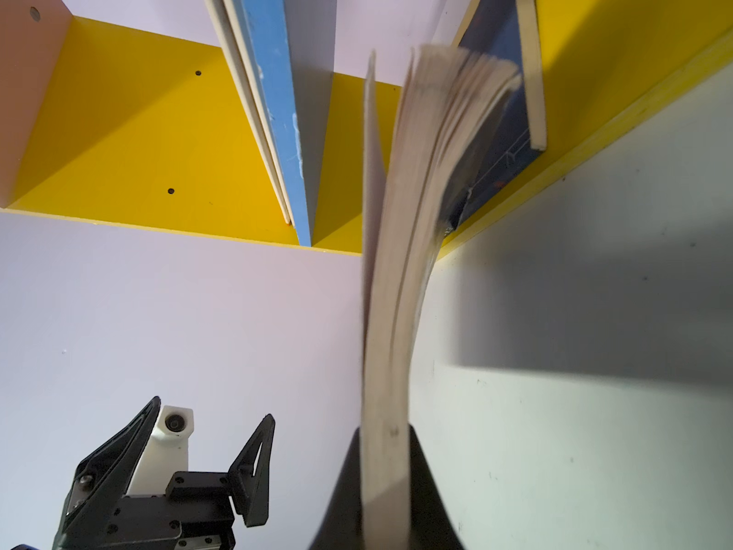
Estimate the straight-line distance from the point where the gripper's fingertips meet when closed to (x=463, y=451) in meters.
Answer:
0.164

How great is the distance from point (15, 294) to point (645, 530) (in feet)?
2.830

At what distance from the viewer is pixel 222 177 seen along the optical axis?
1.032ft

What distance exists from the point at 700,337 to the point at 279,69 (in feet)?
0.514

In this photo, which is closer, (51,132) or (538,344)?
(538,344)

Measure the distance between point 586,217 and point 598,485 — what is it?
0.102 meters

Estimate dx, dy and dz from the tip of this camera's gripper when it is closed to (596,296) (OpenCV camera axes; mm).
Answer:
(92, -40, 29)

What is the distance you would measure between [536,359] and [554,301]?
1.22 inches

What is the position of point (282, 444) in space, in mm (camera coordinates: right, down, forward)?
(-152, 291, 581)

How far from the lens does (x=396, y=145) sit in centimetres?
7.2

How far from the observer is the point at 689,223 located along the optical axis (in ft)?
0.305

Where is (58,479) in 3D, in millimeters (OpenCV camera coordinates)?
(-506, 315, 539)

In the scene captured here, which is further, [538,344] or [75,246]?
[75,246]

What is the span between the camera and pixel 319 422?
59.3 centimetres

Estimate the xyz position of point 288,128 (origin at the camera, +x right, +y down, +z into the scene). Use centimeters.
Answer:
(-3.4, -6.1, 13.7)

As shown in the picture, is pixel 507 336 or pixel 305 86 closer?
pixel 305 86

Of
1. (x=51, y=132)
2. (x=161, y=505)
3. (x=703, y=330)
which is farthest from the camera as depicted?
(x=51, y=132)

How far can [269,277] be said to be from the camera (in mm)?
633

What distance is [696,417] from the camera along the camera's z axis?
8.8 centimetres

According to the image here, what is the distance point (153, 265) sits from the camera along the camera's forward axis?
0.614m

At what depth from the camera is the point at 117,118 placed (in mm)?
310

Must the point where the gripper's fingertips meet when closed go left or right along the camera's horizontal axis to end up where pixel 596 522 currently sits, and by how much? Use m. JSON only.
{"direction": "right", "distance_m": 0.084}

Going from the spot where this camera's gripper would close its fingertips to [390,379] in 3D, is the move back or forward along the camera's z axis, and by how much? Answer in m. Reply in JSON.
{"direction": "back", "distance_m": 0.028}

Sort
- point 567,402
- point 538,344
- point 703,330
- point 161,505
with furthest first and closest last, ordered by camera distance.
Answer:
point 161,505
point 538,344
point 567,402
point 703,330

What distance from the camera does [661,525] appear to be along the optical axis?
9.5cm

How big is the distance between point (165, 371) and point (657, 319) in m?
0.687

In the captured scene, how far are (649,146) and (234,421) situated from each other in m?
0.655
